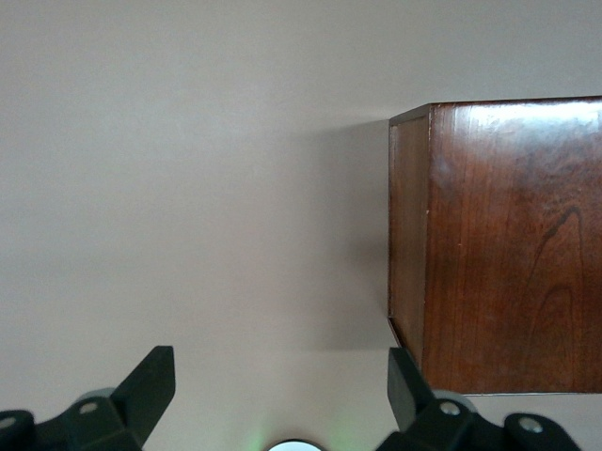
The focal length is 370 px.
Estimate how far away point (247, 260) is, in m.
0.632
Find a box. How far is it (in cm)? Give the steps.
Location: (499, 244)
Edges: (494, 101), (494, 392)
Size in the image = 392 - 101 = 291 px
True size ≈ 33.6 cm
Distance from the camera = focal length * true size / size in the image = 370 * 33.6 / 291 = 42.7 cm
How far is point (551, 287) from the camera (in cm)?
40.7
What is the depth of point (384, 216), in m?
0.608
